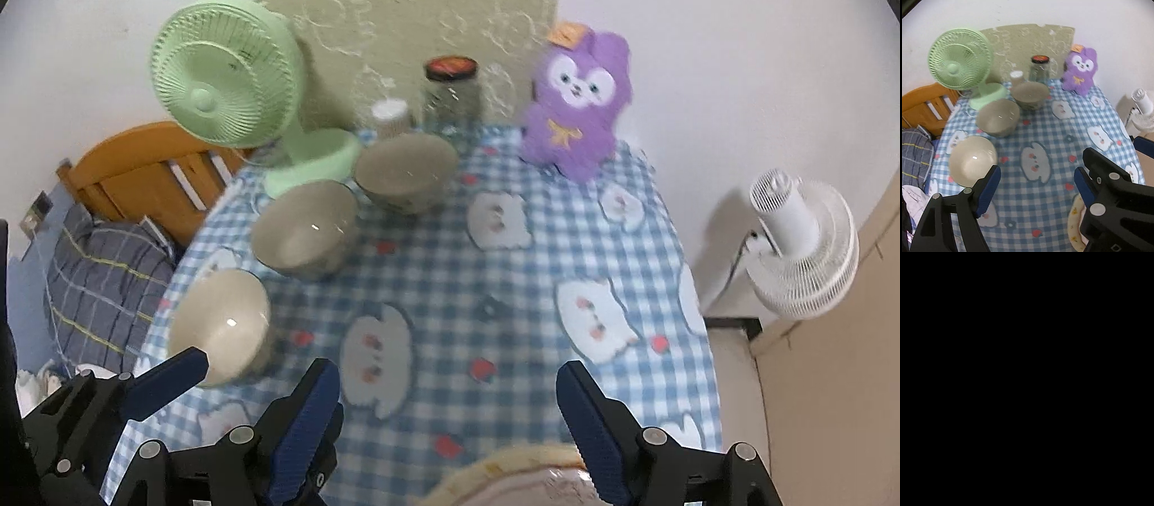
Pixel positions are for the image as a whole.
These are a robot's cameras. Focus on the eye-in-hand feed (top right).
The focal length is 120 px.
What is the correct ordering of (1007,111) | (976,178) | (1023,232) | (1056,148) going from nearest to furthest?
1. (1023,232)
2. (976,178)
3. (1056,148)
4. (1007,111)

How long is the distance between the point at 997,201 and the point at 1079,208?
191 millimetres

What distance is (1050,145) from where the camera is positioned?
331 millimetres

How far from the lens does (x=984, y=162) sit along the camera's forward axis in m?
0.28

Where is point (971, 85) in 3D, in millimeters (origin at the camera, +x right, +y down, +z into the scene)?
(-184, -132, 343)

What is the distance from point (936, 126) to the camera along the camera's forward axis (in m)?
0.71

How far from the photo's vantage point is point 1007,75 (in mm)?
528

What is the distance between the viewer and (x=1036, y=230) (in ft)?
0.63

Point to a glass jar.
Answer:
(1040, 68)

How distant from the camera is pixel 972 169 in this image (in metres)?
0.27

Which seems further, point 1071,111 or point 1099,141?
point 1071,111

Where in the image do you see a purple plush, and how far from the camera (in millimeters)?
(1080, 71), 406 millimeters

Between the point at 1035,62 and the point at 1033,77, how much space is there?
0.06m

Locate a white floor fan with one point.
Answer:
(1148, 112)

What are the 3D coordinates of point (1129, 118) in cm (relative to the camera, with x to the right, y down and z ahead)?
(62.2, -6.3, 53.5)

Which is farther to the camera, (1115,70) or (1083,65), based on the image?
(1115,70)

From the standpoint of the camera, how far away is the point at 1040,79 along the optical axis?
0.45 metres

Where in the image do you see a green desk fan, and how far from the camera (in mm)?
[958,60], 239 mm

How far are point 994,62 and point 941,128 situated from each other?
2.070 ft

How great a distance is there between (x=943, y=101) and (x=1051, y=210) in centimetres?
74.7

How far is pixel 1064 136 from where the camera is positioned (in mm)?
345

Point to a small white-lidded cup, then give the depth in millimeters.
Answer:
(1016,77), 456 millimeters
